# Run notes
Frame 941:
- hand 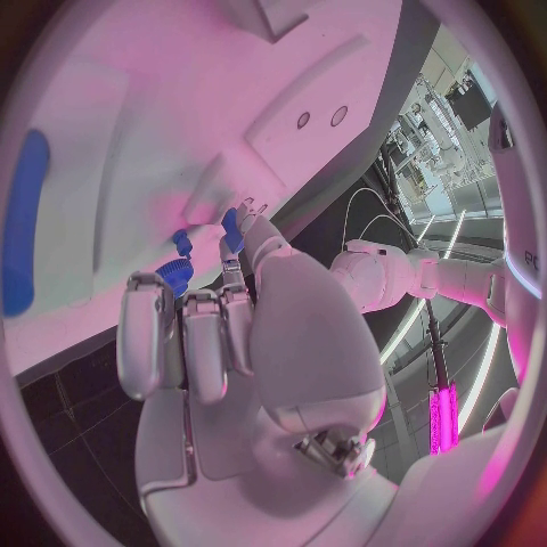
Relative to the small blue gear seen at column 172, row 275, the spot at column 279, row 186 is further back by 2.5 cm.
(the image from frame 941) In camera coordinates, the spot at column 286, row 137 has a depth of 10.1 cm.
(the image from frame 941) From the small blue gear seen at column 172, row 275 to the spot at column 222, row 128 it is 12.7 cm.
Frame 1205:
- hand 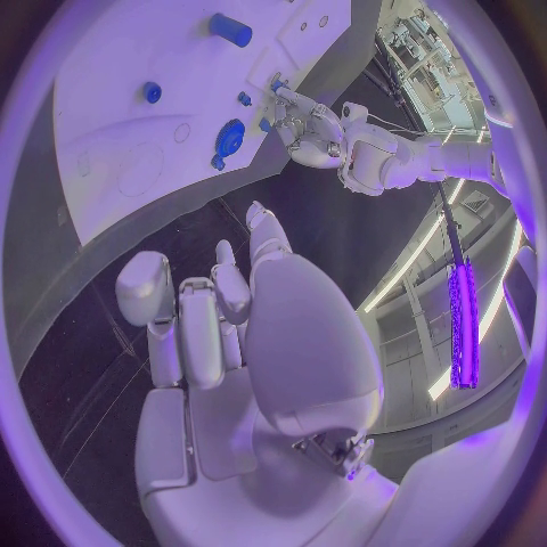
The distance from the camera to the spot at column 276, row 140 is 40.2 cm.
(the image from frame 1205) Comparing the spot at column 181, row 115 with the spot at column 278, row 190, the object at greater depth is the spot at column 278, row 190.
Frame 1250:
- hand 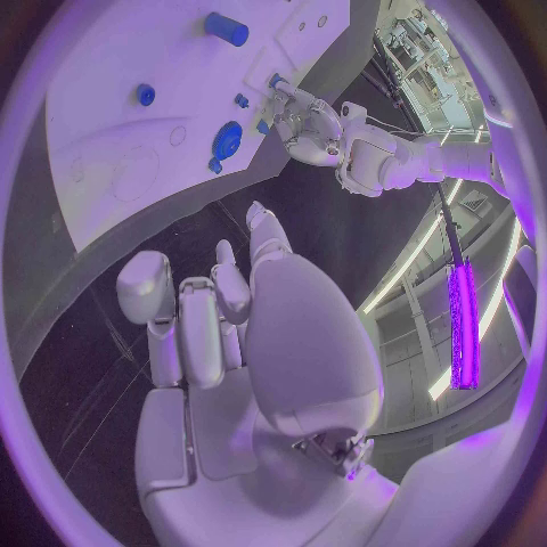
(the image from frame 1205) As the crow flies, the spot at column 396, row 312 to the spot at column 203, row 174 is 313.3 cm.
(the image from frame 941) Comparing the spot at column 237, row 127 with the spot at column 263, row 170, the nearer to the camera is the spot at column 237, row 127.
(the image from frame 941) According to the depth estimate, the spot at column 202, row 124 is 6.1 cm from the camera.
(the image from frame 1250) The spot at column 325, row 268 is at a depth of 110.0 cm.
